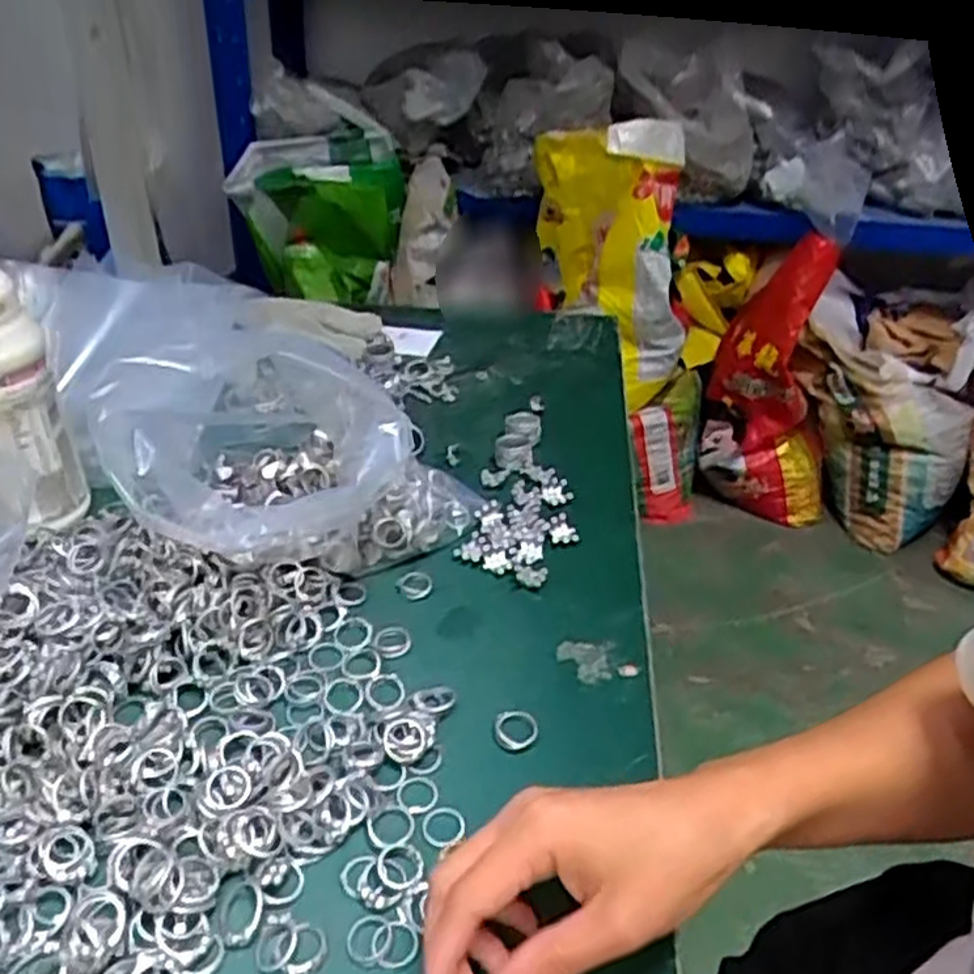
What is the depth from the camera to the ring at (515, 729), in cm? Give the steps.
Edge pixels: (492, 732), (538, 732)
Real size parallel to the image plane ≈ 2.4 cm
Size in pixels = 538 - 492 = 46 px
Focal length ≈ 860 px
Distance = focal length · real size / size in pixels = 860 · 2.4 / 46 = 44.9 cm
